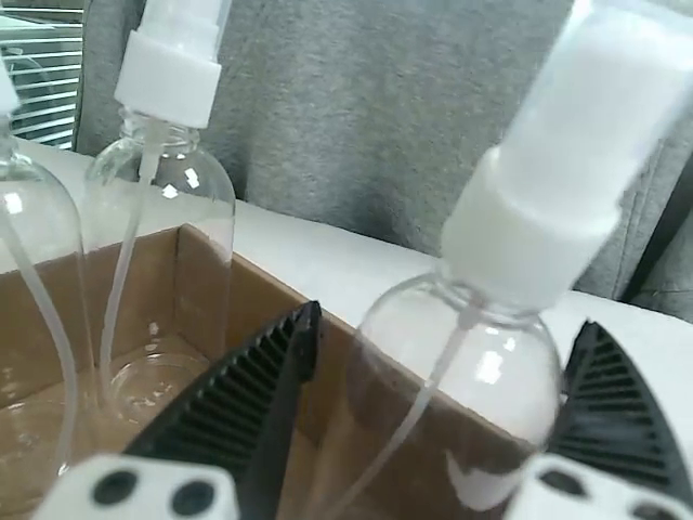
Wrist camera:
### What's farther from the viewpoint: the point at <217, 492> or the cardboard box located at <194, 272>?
The cardboard box located at <194, 272>

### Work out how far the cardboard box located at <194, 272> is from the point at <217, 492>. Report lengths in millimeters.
83 millimeters

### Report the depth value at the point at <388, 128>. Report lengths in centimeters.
32.0 centimeters

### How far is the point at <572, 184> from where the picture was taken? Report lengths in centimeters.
8.5 centimeters

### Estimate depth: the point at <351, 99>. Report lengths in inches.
12.6 inches

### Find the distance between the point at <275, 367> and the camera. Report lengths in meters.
0.109 meters

